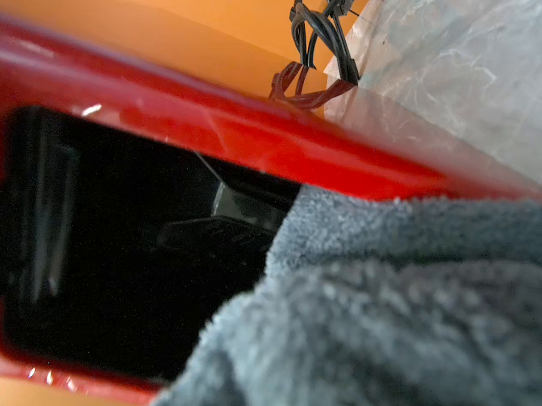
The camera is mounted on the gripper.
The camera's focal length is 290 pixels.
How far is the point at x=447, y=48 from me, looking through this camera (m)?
0.156
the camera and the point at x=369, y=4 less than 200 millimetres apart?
nope
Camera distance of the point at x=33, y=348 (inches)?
3.3
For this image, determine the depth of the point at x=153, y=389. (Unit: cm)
8.3
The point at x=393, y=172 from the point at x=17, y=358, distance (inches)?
3.9
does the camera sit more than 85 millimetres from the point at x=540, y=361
nope
